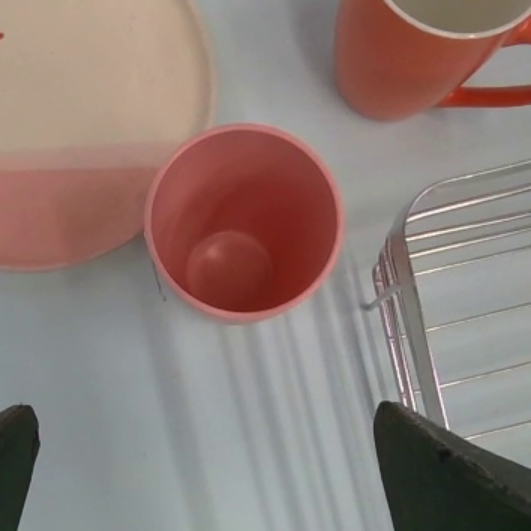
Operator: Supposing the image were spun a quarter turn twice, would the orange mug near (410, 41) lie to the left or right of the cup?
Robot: left
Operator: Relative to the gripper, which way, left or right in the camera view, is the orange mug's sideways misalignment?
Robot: right
